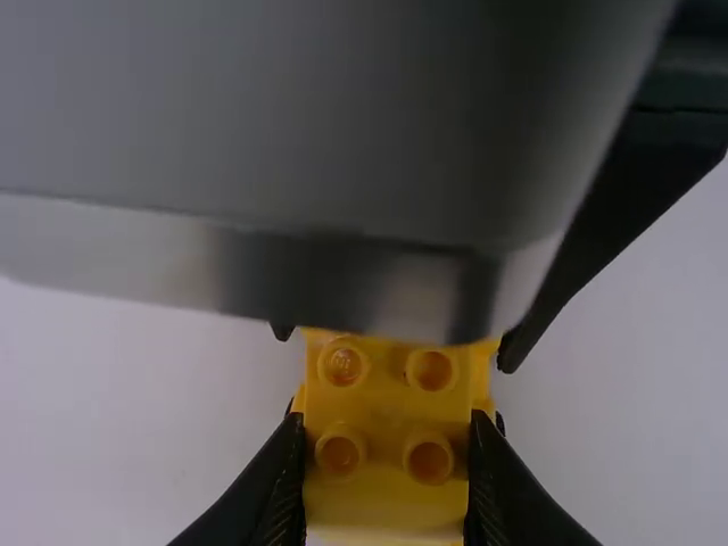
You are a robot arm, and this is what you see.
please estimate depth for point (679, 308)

13.2 cm

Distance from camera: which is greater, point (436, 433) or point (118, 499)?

point (118, 499)

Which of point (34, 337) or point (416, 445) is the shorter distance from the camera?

point (416, 445)

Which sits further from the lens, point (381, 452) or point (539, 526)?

point (381, 452)

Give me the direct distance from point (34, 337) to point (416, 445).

15.0 cm

